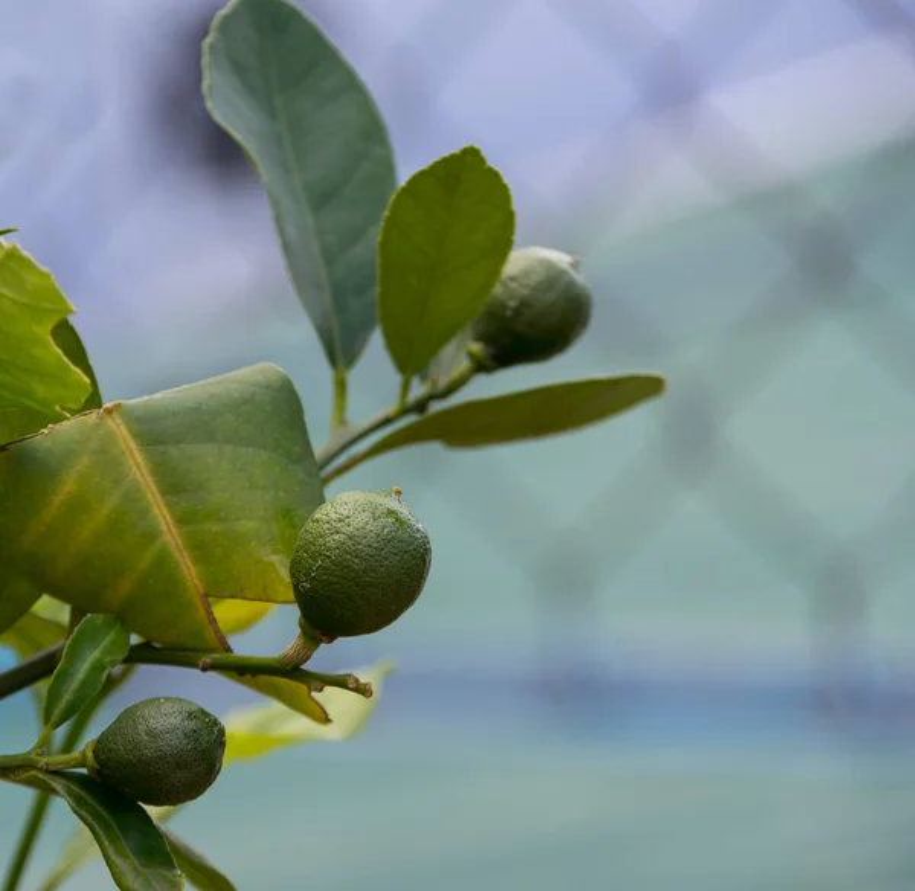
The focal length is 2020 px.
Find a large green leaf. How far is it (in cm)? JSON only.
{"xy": [525, 414], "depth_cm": 43.3}
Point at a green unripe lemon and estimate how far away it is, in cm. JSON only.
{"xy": [359, 563], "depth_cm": 32.8}
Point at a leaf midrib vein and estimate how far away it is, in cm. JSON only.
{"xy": [160, 513], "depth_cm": 35.4}
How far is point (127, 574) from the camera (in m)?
0.355
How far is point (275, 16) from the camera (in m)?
0.455
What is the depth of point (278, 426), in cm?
36.6
